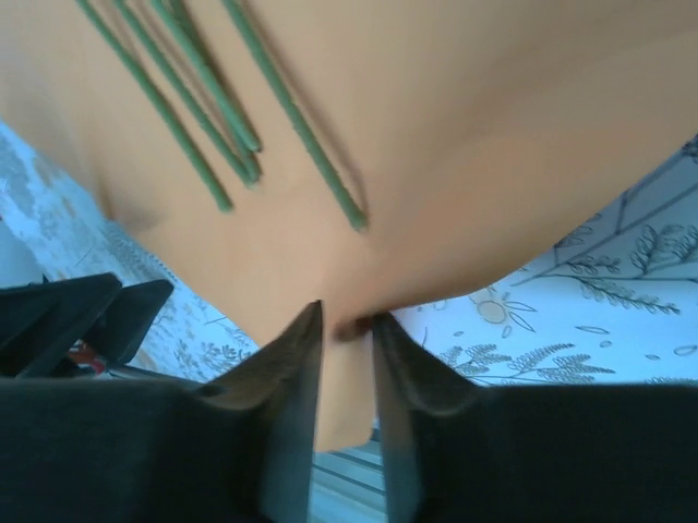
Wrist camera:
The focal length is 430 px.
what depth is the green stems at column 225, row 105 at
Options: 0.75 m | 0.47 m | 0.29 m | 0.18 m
0.18 m
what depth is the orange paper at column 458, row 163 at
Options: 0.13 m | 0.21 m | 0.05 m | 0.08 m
0.13 m
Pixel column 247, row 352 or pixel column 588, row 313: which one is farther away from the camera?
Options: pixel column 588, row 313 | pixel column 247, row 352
pixel column 247, row 352
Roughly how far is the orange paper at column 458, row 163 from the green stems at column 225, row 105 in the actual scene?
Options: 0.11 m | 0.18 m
0.11 m
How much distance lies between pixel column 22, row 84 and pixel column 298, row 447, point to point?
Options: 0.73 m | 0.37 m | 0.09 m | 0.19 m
0.37 m
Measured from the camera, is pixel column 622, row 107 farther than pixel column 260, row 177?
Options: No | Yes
No
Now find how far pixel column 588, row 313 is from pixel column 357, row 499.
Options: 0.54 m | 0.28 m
0.28 m
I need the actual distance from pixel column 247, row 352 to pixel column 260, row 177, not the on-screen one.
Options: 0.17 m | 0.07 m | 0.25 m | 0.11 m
0.17 m
